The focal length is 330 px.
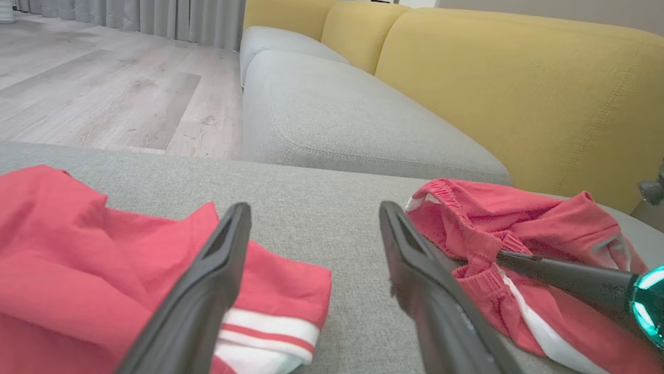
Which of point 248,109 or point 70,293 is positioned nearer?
point 70,293

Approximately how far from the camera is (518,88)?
2.683 feet

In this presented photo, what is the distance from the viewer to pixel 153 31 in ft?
9.612

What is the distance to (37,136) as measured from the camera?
973mm

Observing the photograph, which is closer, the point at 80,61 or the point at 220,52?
the point at 80,61

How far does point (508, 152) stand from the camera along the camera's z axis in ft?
2.684

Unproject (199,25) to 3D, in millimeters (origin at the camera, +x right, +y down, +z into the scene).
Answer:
(-1254, -1529, 3017)

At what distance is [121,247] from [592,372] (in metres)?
0.291

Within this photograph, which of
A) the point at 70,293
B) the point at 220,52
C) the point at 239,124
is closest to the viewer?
the point at 70,293

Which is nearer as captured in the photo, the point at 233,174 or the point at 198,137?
the point at 233,174

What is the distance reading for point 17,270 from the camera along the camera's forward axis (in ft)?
0.424

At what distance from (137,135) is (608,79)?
4.388ft

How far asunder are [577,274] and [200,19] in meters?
3.512

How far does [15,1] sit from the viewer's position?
2.510m

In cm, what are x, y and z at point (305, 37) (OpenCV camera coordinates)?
(-18.2, -102.5, 223.4)

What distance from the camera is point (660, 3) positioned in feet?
2.671

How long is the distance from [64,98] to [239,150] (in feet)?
2.614

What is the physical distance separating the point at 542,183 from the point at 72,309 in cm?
84.0

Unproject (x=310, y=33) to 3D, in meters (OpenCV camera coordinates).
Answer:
(-0.164, -1.191, 2.530)

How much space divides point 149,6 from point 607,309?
3620 mm

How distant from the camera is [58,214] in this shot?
0.163m

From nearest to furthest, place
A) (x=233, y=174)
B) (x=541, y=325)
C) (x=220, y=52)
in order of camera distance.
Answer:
(x=541, y=325) < (x=233, y=174) < (x=220, y=52)

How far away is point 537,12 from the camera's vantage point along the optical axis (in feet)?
3.800
